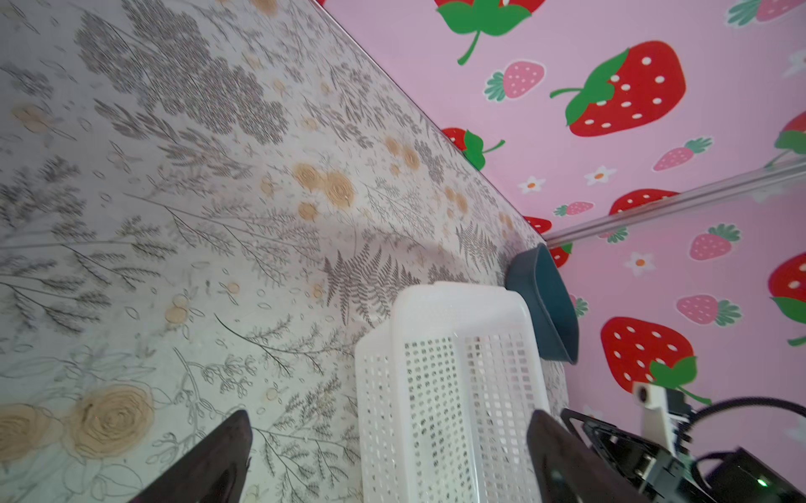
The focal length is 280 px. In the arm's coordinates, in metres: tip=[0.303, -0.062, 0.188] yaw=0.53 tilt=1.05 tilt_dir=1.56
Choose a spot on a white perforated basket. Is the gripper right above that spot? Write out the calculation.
White perforated basket: at (449, 374)
Going straight down, the gripper lands at: (230, 403)
Offset right in the picture: about 0.284 m
Offset up in the picture: about 0.024 m
Picture right, in the arm's axes = (cos(yaw), sin(yaw)) = (cos(0.53), sin(0.53)) = (0.863, 0.506)
Picture up, in the arm's axes = (-sin(yaw), cos(yaw)) = (-0.506, 0.863)
Move = offset right * picture right + offset up * picture up = 0.284 * (0.863, 0.506) + 0.024 * (-0.506, 0.863) = (0.233, 0.164) m
Target = tip + move = (0.303, -0.062) + (0.233, 0.164) = (0.536, 0.102) m
Length of the move = sqrt(0.233^2 + 0.164^2) = 0.285 m
Lined up (within 0.02 m)? 0.285 >= 0.02, so no
